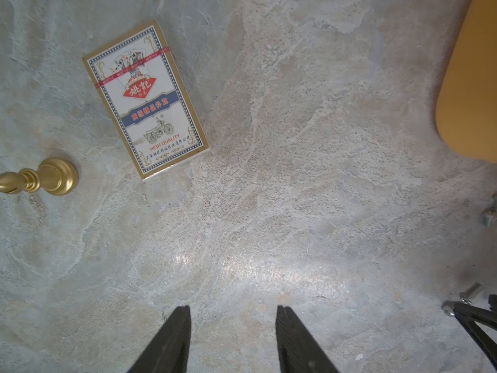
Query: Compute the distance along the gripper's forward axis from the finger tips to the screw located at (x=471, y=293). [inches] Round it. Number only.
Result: 3
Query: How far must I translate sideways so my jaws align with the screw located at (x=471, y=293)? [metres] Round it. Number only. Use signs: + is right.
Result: 0.23
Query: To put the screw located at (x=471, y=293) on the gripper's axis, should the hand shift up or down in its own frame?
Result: down
